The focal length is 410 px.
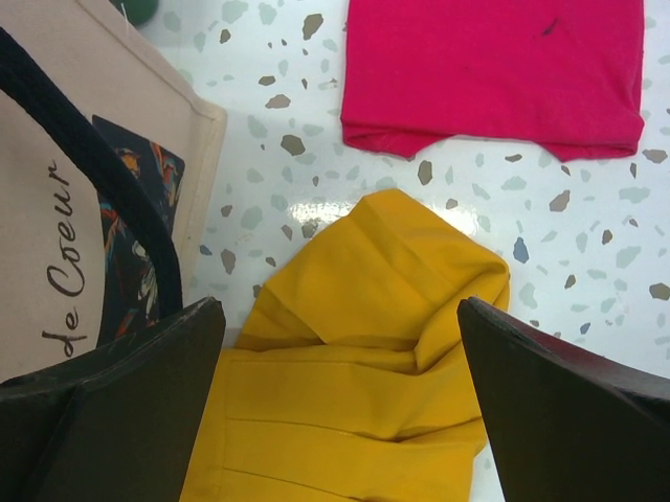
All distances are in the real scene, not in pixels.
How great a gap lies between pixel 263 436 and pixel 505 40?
1.172ft

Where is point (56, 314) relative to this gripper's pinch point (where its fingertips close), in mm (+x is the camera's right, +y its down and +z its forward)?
(-109, 4, 8)

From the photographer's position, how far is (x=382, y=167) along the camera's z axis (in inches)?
13.52

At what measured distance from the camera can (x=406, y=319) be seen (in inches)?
12.22

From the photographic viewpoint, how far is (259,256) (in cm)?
34.4

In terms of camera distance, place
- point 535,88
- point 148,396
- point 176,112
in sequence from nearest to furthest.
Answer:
point 148,396 → point 176,112 → point 535,88

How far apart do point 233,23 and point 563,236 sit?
330 millimetres

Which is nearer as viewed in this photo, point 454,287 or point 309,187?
point 454,287

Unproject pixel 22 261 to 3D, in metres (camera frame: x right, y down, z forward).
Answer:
(-0.113, 0.002, 0.143)

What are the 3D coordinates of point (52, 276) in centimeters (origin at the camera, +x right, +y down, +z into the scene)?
(-11.1, 0.7, 15.6)

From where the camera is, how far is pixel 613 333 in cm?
34.4

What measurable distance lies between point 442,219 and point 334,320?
0.384 feet

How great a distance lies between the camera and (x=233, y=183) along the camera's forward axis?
1.128 feet

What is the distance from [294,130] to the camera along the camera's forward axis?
0.344 meters

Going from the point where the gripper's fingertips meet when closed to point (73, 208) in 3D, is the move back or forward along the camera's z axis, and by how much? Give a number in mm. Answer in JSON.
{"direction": "forward", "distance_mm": 22}

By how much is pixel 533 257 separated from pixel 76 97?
1.081 ft

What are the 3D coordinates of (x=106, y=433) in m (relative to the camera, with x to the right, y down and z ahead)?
(-0.045, 0.033, 0.077)

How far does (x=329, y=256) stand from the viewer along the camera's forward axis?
0.318m

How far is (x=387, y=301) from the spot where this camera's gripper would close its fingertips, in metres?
0.164

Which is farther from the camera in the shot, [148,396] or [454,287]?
[454,287]

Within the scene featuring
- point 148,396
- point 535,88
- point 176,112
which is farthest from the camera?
point 535,88

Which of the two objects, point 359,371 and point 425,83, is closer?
point 359,371

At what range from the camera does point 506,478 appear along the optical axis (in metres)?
0.109

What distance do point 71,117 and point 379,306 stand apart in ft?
0.744

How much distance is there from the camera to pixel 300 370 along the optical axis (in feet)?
0.974

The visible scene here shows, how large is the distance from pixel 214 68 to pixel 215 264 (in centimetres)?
16.4

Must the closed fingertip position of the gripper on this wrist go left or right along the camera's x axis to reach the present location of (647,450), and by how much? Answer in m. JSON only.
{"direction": "right", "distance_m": 0.045}
